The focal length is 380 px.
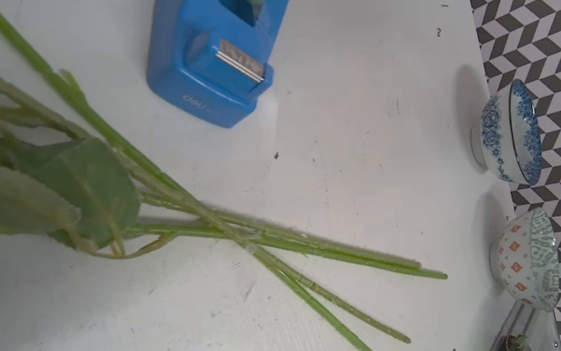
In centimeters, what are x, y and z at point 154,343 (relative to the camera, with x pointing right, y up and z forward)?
(-5.9, -7.4, 17.1)

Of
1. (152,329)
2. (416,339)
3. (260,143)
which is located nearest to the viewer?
(152,329)

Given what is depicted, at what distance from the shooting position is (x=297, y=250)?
0.786 feet

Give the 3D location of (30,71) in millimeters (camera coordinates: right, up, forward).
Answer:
(-100, 38, 152)

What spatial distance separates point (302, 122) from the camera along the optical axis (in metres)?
0.264

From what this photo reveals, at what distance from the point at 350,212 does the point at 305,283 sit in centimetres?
7.4

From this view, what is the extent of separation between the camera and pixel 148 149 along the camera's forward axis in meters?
0.182

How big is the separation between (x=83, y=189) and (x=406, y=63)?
33.3 cm

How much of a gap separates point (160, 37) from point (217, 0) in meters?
0.032

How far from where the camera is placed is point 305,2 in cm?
28.3

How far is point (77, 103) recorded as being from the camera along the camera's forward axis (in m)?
0.161

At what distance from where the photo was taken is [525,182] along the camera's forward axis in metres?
0.425

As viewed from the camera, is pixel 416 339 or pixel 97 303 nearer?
pixel 97 303

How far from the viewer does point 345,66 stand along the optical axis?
0.309 m

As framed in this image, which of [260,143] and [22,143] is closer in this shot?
[22,143]

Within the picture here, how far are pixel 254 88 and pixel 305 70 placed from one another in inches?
3.86

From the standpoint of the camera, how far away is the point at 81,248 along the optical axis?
14.2 cm

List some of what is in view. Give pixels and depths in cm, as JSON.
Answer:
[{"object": "stems", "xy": [242, 240], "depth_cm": 21.0}]
